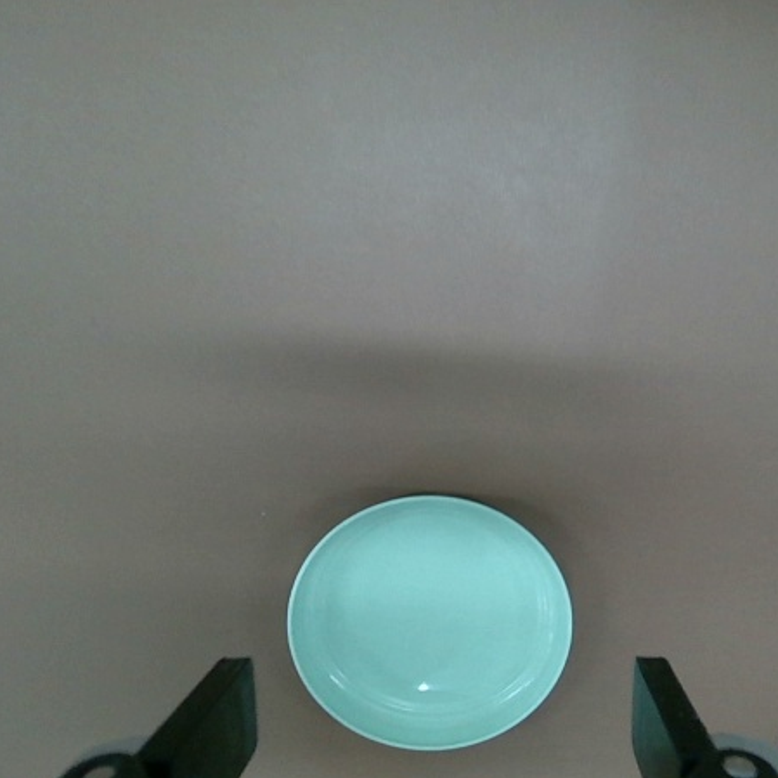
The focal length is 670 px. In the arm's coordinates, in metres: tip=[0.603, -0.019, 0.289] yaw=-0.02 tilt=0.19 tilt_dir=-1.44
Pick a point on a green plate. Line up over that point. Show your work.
Green plate: at (428, 624)
Going straight down, the gripper lands at: (457, 393)
Error right in the picture ≈ -0.027 m
Error up in the picture ≈ -0.170 m
Picture right, in the arm's axes = (cos(yaw), sin(yaw)) = (cos(-0.02), sin(-0.02)) = (1.000, -0.020)
Picture up, in the arm's axes = (-sin(yaw), cos(yaw)) = (0.020, 1.000)
Move = error right × picture right + error up × picture up = -0.027 × (1.000, -0.020) + (-0.170) × (0.020, 1.000) = (-0.030, -0.169) m
Goal = tip + move = (0.603, -0.019) + (-0.030, -0.169) = (0.573, -0.188) m
Distance to move = √((-0.030)² + (-0.169)²) = 0.172 m
Already lined up (within 0.02 m)? 0.172 ≥ 0.02, so no
